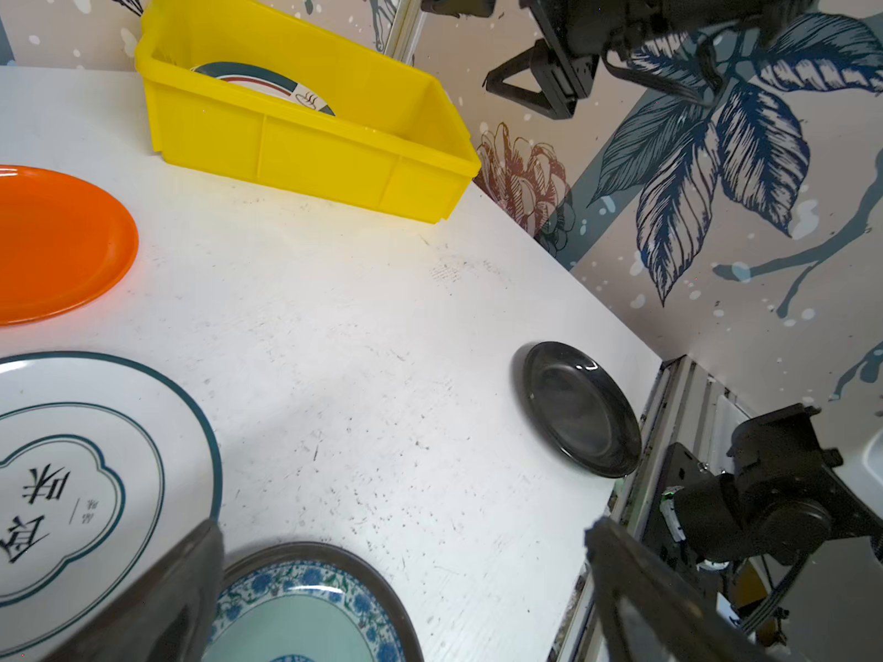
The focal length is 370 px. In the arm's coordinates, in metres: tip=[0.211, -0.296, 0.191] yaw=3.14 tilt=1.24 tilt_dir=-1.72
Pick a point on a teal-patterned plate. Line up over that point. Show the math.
Teal-patterned plate: pixel (311, 608)
Where the gripper would land: (284, 621)
Error right in the picture ≈ 0.015 m
Error up in the picture ≈ 0.007 m
Picture right, in the arm's axes = (cos(yaw), sin(yaw)) = (cos(3.14), sin(3.14)) = (-1.000, 0.002)
Picture up, in the arm's axes = (-sin(yaw), cos(yaw)) = (-0.002, -1.000)
Move = error right * picture right + error up * picture up = 0.015 * (-1.000, 0.002) + 0.007 * (-0.002, -1.000) = (-0.015, -0.007) m
New position = tip + move = (0.211, -0.296) + (-0.015, -0.007) = (0.196, -0.303) m
Length of the move = sqrt((-0.015)^2 + (-0.007)^2) = 0.017 m
Lined up already (within 0.02 m)? 0.017 < 0.02, so yes
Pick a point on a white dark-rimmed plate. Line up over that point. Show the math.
White dark-rimmed plate: pixel (19, 486)
Where the gripper would land: (284, 621)
Error right in the picture ≈ -0.154 m
Error up in the picture ≈ 0.050 m
Picture right, in the arm's axes = (cos(yaw), sin(yaw)) = (cos(3.14), sin(3.14)) = (-1.000, 0.002)
Picture up, in the arm's axes = (-sin(yaw), cos(yaw)) = (-0.002, -1.000)
Move = error right * picture right + error up * picture up = -0.154 * (-1.000, 0.002) + 0.050 * (-0.002, -1.000) = (0.154, -0.050) m
New position = tip + move = (0.211, -0.296) + (0.154, -0.050) = (0.365, -0.346) m
Length of the move = sqrt(0.154^2 + (-0.050)^2) = 0.162 m
Lined up already (within 0.02 m)? 0.162 >= 0.02, so no
